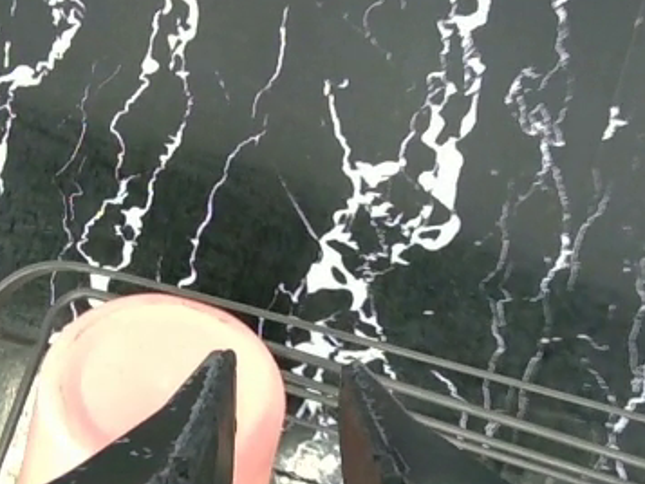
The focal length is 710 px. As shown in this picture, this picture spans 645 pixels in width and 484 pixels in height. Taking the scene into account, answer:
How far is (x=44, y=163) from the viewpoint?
1.012 feet

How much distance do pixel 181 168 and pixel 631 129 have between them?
20.9 cm

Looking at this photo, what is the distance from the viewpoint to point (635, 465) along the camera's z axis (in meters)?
0.315

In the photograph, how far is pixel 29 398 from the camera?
29.5cm

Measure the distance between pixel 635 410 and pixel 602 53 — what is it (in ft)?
0.547

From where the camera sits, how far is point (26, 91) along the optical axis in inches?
12.28

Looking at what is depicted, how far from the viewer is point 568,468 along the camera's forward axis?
31.3 centimetres

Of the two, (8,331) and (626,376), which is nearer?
(8,331)

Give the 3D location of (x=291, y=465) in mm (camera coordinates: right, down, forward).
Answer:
(-13, 97, 301)

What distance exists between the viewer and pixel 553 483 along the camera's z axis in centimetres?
31.2

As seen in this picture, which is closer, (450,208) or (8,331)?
(8,331)

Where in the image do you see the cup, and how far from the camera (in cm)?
(112, 387), 15.8 cm

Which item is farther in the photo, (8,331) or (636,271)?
(636,271)

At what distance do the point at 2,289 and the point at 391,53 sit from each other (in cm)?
20.3

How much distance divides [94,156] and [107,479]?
0.822 ft

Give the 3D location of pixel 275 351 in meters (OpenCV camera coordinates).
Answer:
(-0.021, 0.048, 0.305)

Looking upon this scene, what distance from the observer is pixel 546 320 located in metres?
0.322

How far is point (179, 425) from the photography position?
0.102 meters
